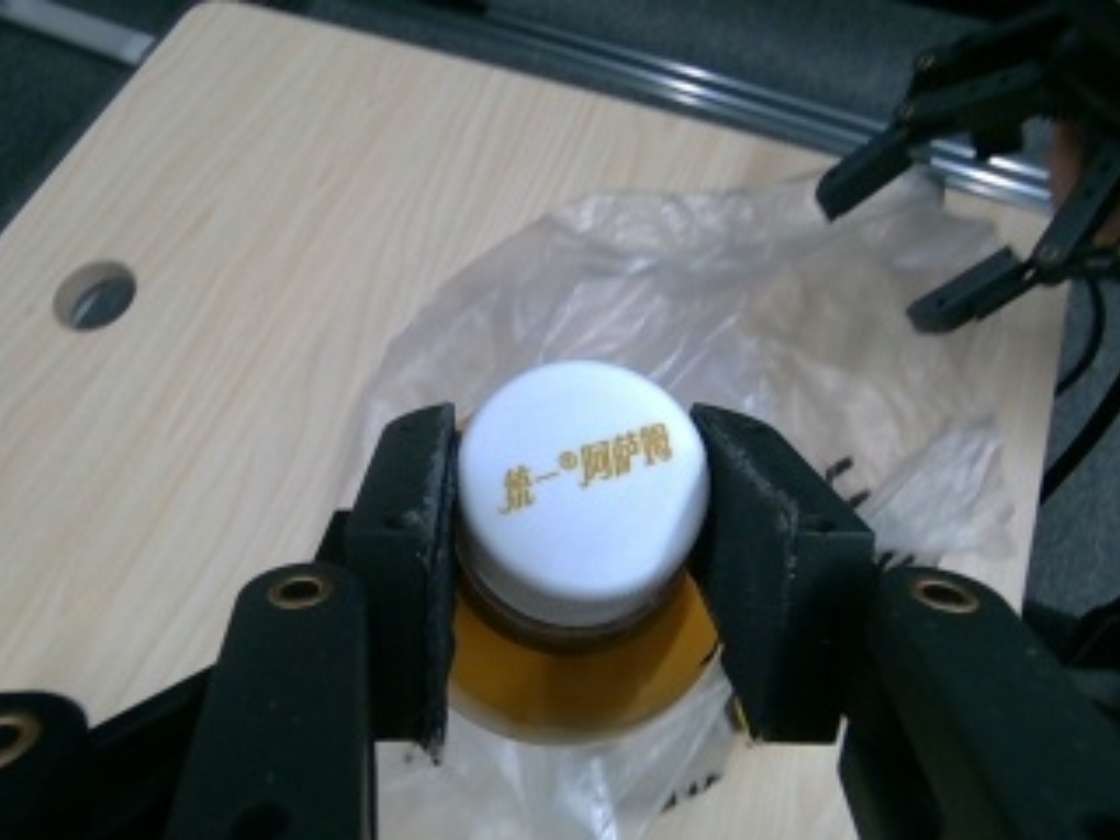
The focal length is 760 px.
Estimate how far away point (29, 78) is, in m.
1.482
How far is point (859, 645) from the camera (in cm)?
7.4
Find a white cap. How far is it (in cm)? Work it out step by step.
Location: (582, 491)
Opposite edges: (584, 362), (584, 635)
Span in pixels = 635 - 362 = 273 px
Actual span ≈ 3.4 cm
Distance = focal length × actual span / span in pixels = 760 × 3.4 / 273 = 9.5 cm
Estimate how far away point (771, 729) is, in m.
0.078
